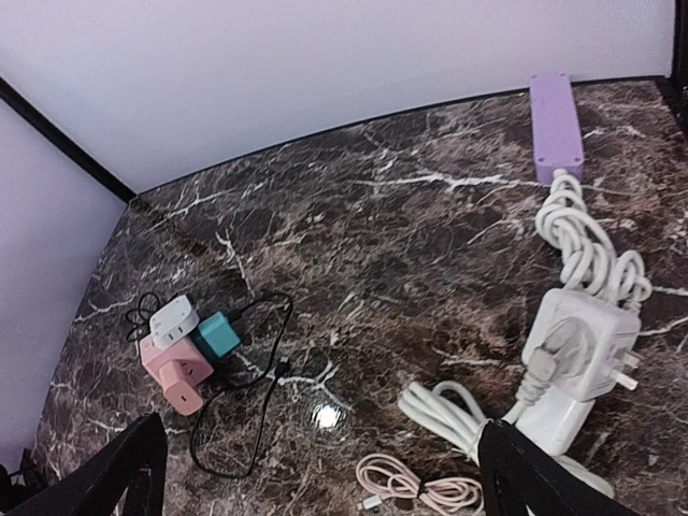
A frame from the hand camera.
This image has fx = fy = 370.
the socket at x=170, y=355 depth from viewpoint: 354 mm
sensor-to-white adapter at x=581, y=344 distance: 174 mm
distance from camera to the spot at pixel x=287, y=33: 439 mm
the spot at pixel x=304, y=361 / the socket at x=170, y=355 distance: 143 mm
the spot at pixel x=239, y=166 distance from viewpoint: 636 mm
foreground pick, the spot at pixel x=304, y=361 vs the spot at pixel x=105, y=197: The spot at pixel x=304, y=361
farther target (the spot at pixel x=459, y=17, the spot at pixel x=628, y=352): The spot at pixel x=459, y=17
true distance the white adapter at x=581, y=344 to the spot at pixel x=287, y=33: 490 mm
